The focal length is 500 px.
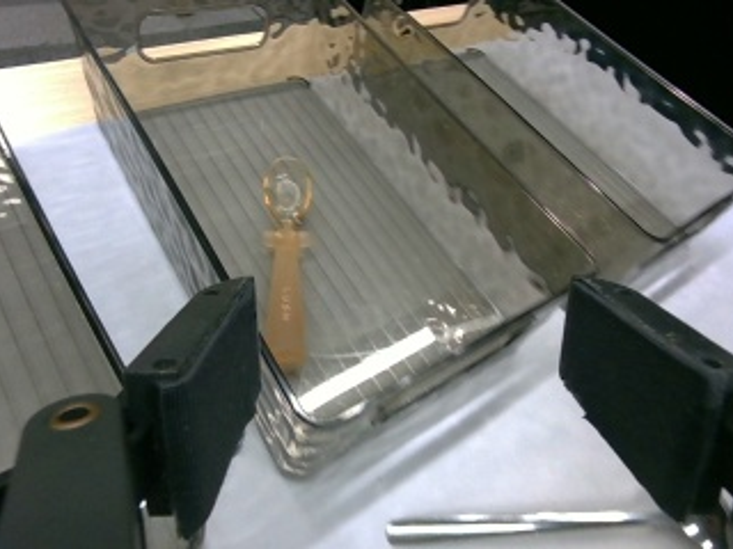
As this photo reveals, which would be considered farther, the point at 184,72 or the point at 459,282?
the point at 184,72

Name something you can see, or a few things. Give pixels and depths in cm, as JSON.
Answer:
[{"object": "small wooden spoon", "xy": [285, 266], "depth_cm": 26.2}]

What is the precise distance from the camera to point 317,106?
363 mm

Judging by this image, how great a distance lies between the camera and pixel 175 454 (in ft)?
0.218

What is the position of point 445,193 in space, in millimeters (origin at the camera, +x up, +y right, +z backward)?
(48, 46, -291)

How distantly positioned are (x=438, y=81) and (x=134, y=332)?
0.231m

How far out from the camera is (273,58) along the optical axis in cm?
35.2

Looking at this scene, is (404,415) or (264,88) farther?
(264,88)

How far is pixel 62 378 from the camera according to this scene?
21.5cm

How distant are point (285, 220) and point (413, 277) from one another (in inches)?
3.23

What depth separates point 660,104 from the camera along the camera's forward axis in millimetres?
355

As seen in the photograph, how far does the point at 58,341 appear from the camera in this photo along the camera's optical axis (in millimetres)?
224

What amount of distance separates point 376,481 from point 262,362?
3.62 inches

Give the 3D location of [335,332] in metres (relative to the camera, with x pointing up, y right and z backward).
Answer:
(-0.030, -0.016, -0.258)

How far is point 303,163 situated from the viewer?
32.6 cm

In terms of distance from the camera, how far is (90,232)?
26.2 centimetres

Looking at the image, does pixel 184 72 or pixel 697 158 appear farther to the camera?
pixel 697 158

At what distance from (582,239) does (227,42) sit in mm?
254
